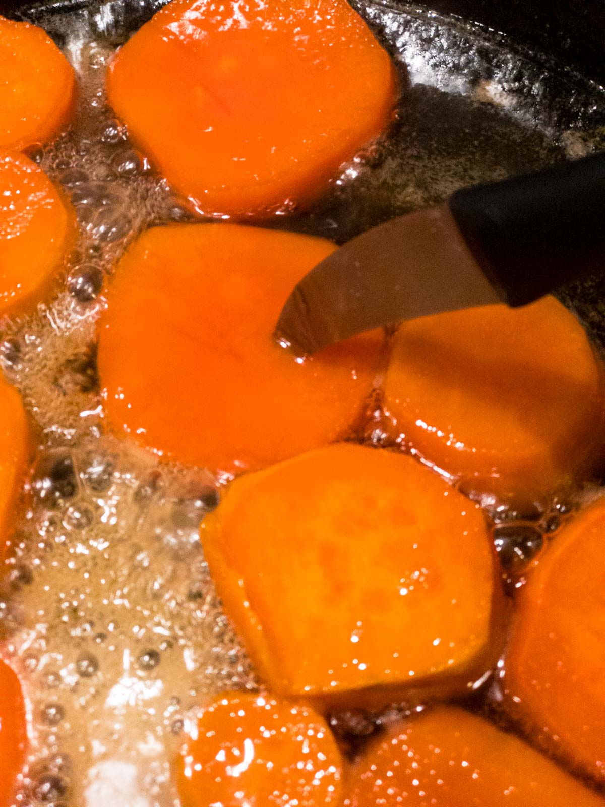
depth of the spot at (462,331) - 225 millimeters.
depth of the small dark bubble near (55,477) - 231 millimeters.
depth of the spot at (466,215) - 171 millimeters.
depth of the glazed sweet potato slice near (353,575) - 207 millimeters.
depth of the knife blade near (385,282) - 198 millimeters.
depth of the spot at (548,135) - 274 millimeters.
